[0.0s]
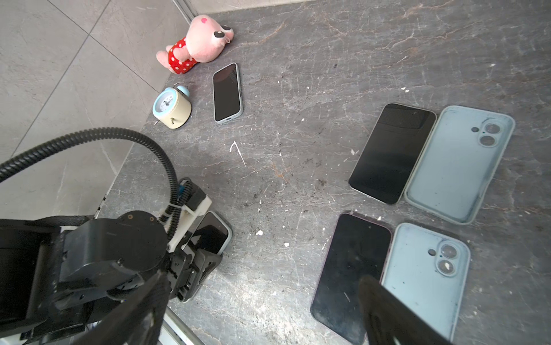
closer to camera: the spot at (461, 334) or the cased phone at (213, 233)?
That would be the spot at (461, 334).
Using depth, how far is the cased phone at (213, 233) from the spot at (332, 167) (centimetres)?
Approximately 24.7 cm.
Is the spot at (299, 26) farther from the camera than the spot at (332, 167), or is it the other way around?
The spot at (299, 26) is deeper.
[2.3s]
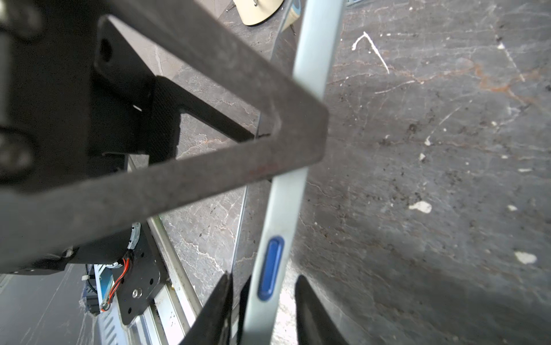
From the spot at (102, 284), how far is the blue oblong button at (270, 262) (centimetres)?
Close to 33.2 cm.
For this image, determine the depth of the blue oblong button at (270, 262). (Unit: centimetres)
The camera is 6.1 cm from the blue oblong button at (270, 262).
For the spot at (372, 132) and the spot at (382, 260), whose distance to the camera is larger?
The spot at (372, 132) is the farther one.
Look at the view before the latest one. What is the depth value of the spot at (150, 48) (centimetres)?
I'd estimate 62.6 cm.
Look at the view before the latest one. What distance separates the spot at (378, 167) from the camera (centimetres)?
Looks like 29.4 cm.
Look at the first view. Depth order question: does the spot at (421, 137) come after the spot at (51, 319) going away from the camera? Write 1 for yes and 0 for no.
1
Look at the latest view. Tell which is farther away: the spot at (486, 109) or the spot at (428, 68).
Probably the spot at (428, 68).
